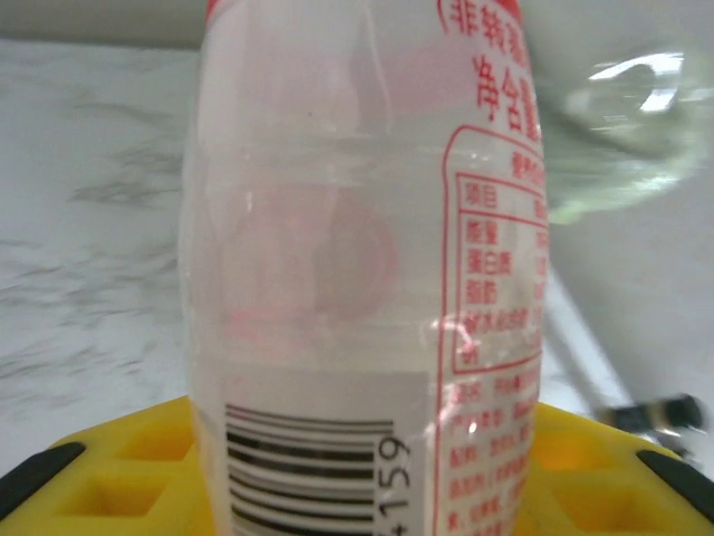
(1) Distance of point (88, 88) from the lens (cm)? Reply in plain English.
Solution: The estimated depth of point (88, 88) from the camera is 40.3 centimeters.
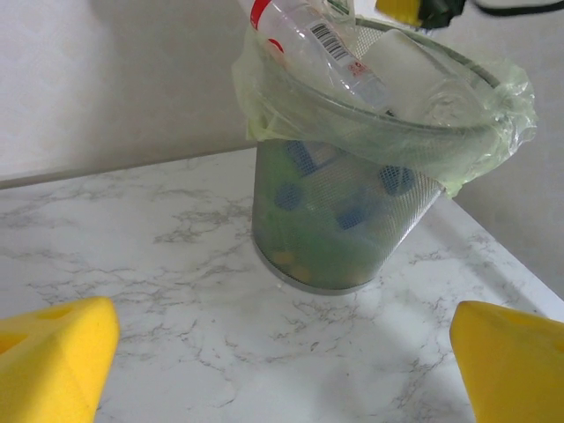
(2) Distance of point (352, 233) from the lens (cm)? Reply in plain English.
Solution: The estimated depth of point (352, 233) from the camera is 38.3 centimeters.
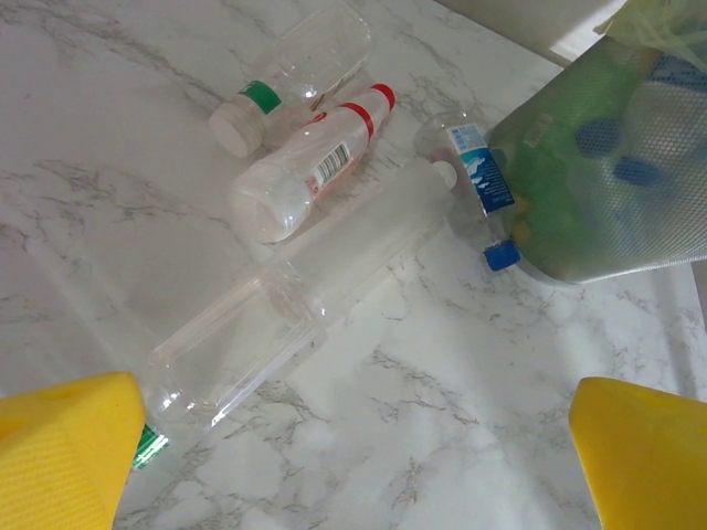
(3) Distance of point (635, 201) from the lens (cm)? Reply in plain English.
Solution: The estimated depth of point (635, 201) from the camera is 35.1 centimeters.
